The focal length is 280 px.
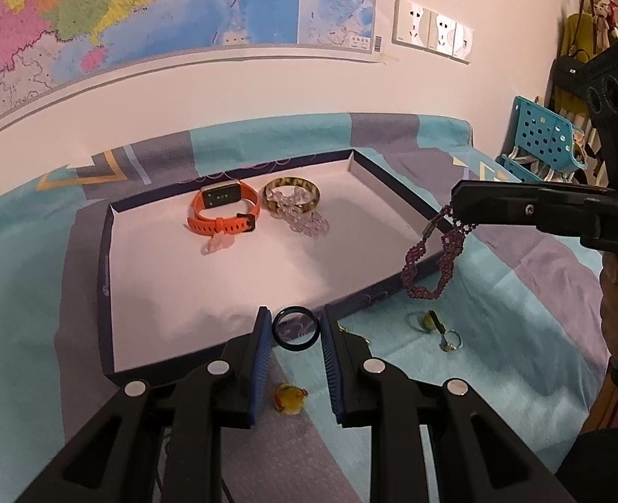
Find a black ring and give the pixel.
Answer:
(295,335)

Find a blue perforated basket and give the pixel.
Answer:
(539, 137)

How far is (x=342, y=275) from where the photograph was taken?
0.226 m

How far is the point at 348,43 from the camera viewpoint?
0.339 meters

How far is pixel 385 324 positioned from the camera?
197 mm

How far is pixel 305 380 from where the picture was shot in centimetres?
16.3

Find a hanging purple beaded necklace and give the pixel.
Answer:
(432,263)

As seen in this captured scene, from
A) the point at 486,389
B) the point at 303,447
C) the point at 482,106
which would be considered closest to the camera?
the point at 303,447

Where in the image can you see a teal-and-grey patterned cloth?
(22, 291)

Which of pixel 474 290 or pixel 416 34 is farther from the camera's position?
pixel 416 34

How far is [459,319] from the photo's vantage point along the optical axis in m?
0.202

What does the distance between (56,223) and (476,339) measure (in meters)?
0.476

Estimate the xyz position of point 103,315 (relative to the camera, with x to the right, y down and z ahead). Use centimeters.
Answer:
(-13.7, 4.4, 14.5)

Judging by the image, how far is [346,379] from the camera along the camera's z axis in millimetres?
77

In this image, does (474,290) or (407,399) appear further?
(474,290)

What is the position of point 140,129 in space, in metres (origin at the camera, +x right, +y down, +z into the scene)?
(-0.223, -0.161, 0.293)

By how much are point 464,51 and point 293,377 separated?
26.74 inches

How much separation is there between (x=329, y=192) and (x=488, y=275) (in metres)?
0.197

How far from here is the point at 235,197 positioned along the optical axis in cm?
27.8

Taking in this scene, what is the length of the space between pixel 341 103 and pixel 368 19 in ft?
0.520

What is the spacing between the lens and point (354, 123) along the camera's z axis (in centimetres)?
42.3
